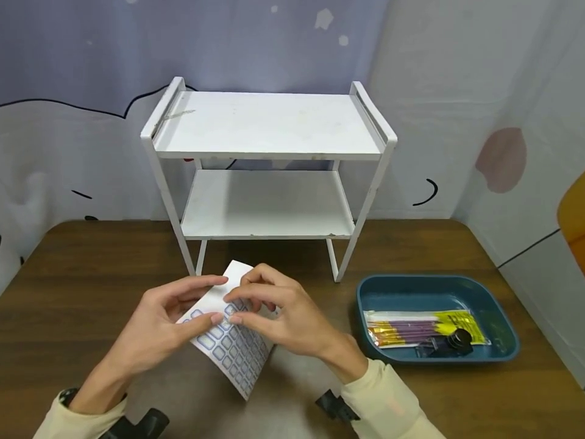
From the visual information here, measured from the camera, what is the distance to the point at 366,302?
0.594 metres

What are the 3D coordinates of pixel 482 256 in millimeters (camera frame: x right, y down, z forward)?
(437, 94, 703)

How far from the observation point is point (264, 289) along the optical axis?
1.047 ft

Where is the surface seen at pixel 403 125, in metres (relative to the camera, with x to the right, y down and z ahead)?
(0.221, -0.206, 0.604)

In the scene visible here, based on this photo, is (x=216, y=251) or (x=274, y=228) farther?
(x=216, y=251)

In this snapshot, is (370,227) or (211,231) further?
(370,227)

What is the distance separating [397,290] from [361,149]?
1.197ft

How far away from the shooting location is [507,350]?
512mm

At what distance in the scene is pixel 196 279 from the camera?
0.318 metres

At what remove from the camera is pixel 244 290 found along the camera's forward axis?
0.323 metres

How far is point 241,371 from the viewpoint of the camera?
14.80 inches

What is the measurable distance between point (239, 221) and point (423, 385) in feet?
1.356

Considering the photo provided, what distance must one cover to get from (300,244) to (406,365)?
33.0 cm

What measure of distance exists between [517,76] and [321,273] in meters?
0.532

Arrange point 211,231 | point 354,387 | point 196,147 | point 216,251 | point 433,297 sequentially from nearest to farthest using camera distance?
point 354,387
point 196,147
point 211,231
point 433,297
point 216,251

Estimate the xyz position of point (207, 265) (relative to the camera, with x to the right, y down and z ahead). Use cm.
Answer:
(-18.0, 10.8, 62.4)

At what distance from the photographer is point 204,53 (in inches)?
18.06

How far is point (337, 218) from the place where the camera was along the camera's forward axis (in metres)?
0.527

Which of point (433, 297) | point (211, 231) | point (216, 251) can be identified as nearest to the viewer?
point (211, 231)

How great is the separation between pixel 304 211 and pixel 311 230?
50 mm

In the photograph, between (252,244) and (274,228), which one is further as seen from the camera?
(252,244)

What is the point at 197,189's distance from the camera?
56.5 centimetres

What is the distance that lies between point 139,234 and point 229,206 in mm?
292
